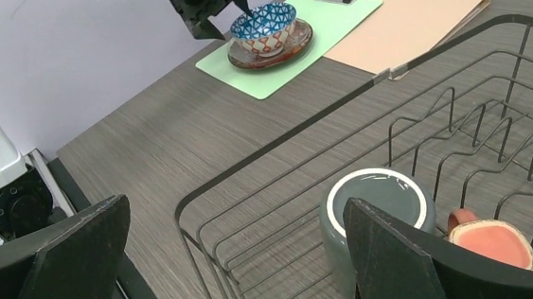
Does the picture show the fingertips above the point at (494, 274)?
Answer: Yes.
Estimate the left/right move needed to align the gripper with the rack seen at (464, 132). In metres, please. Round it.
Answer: 0.26 m to the right.
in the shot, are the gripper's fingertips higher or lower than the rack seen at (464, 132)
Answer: Lower.
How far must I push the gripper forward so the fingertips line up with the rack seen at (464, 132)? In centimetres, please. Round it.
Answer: 22 cm.
